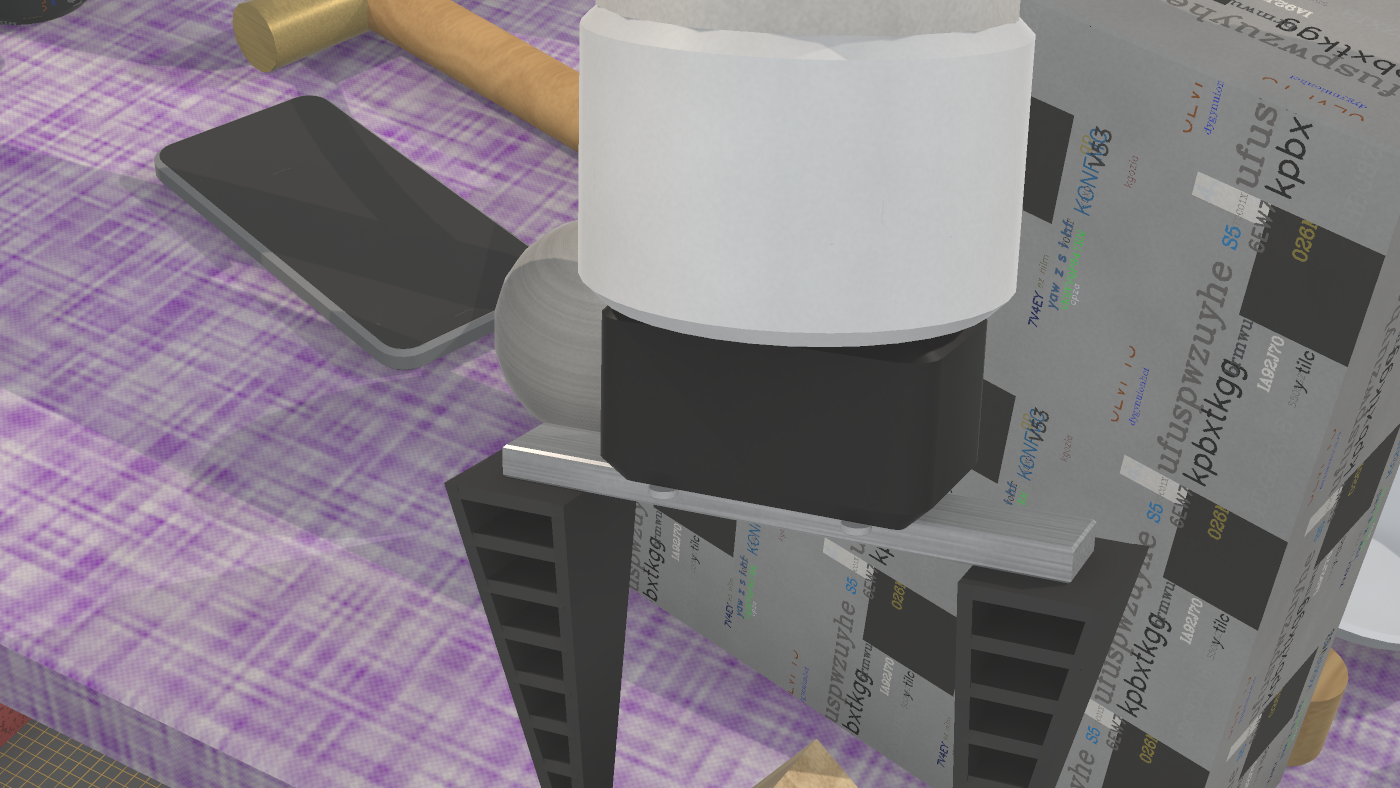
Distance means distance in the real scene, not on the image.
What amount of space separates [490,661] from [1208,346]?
0.742ft

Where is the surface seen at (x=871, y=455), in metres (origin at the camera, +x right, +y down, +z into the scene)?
(0.027, 0.010, 0.311)

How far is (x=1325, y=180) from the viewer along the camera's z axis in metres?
0.352

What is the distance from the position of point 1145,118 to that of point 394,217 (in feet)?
1.159

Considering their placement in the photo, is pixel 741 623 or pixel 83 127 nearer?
pixel 741 623

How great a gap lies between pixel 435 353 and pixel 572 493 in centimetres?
28.6

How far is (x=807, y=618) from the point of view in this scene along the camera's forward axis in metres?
0.508

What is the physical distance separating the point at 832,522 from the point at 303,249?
366 millimetres

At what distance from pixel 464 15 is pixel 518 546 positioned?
43.4 cm

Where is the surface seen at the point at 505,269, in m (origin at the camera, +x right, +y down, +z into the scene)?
(-0.063, -0.040, 0.653)

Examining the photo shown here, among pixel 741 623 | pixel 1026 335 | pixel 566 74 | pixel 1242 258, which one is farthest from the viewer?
pixel 566 74

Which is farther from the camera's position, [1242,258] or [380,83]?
[380,83]

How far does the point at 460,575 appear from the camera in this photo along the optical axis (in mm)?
556

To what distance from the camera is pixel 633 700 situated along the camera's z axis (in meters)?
0.524

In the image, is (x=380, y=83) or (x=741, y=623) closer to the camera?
(x=741, y=623)

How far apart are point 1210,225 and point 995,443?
8.2cm

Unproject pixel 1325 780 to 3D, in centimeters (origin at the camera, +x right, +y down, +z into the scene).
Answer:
(16.1, 10.0, 51.7)

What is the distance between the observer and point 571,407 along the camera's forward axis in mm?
568

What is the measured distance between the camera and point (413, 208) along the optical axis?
2.220 feet

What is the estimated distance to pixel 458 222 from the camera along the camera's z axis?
0.672 meters

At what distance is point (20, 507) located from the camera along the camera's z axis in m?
0.566

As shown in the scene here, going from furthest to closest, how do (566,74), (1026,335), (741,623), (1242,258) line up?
(566,74), (741,623), (1026,335), (1242,258)

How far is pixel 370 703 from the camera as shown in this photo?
518mm
